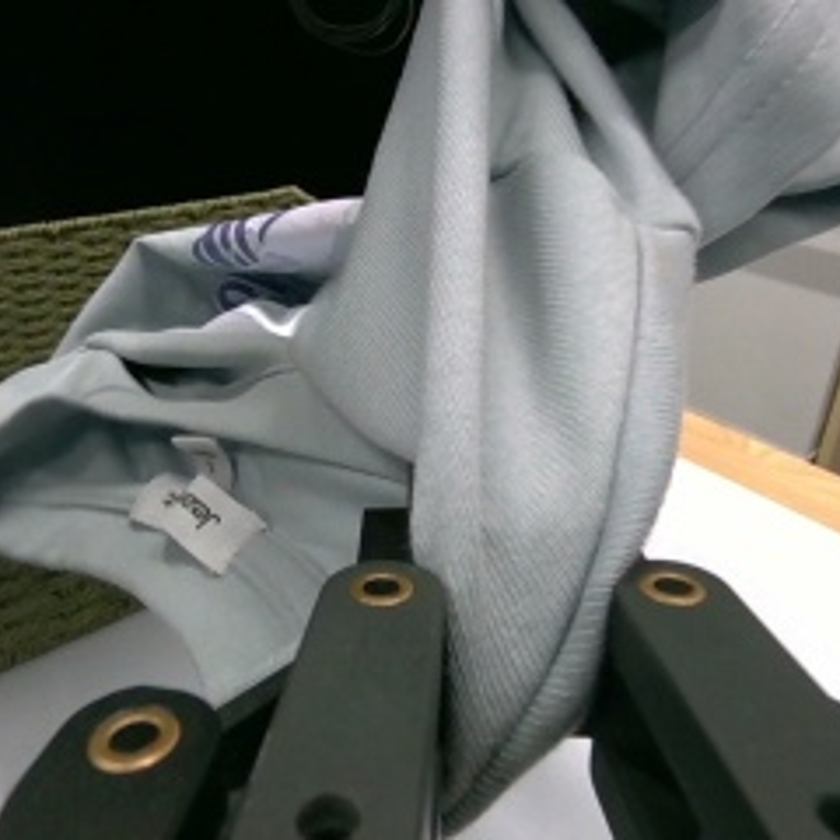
To approach the garment at pixel (603,162), should a gripper at the image's centre head left or right in the picture?
1: left
2: right
2
Suppose the image is mirrored across its vertical midline. Is the garment at pixel (603,162) then left or right of centre?
1: left
2: right
1
Should the operator aim the camera further left or right to push the small white label at pixel (194,516) out of the frame sooner?
1: left
2: right
2
